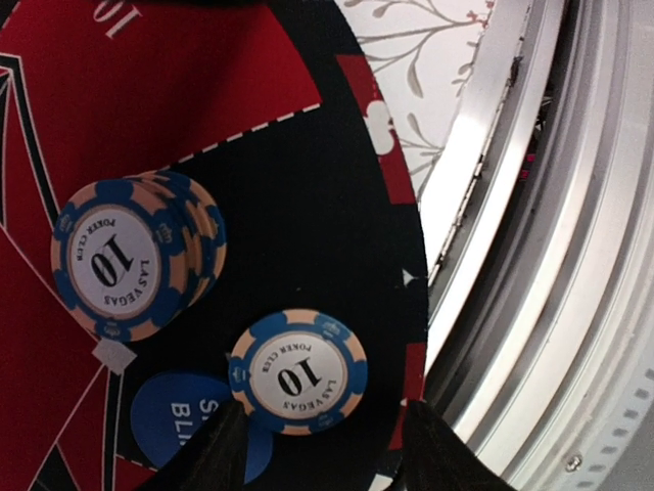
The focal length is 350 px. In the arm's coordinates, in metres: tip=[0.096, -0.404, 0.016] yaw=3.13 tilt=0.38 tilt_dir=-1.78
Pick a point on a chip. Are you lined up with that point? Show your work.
Chip: pixel (298, 365)
Going straight down, the gripper lands at: (325, 415)
Offset right in the image ≈ -0.007 m
Offset up in the image ≈ 0.017 m
Image right, in the arm's axes = (cos(yaw), sin(yaw)) = (cos(3.13), sin(3.13)) = (-1.000, 0.012)
Image up, in the arm's axes = (-sin(yaw), cos(yaw)) = (-0.012, -1.000)
Move = offset right × image right + offset up × image up = -0.007 × (-1.000, 0.012) + 0.017 × (-0.012, -1.000) = (0.007, -0.017) m
New position = tip + move = (0.096, -0.404) + (0.007, -0.017) = (0.103, -0.421) m
Distance to move = √(0.007² + (-0.017)²) = 0.018 m
Lined up (within 0.02 m)? 0.018 < 0.02, so yes
